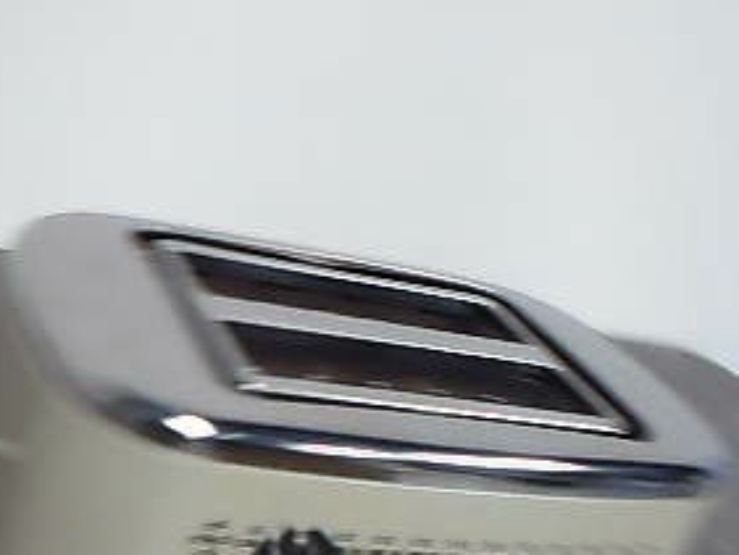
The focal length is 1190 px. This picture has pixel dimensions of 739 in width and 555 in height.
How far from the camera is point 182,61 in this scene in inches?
32.95

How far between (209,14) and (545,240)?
1.219 feet

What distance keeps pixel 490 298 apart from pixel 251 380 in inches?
7.19

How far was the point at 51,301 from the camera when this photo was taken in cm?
34.7

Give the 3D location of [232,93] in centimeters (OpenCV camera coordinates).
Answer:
(-9.9, -13.3, 86.5)

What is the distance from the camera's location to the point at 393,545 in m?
0.343

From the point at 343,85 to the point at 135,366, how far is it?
601mm

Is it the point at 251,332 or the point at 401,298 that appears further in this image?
the point at 401,298

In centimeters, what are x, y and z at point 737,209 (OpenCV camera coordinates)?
(32.9, -6.1, 109.9)

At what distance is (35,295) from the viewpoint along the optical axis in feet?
1.155

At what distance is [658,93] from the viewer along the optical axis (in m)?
1.014

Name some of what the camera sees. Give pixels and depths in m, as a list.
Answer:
- toaster (251, 501): 0.317 m

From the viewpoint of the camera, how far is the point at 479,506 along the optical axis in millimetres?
350

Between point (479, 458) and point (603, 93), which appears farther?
point (603, 93)

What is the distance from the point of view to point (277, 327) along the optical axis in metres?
0.383

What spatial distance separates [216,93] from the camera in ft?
2.821

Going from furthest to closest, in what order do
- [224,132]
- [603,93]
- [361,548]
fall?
[603,93] > [224,132] > [361,548]

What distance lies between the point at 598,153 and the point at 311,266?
61.5cm
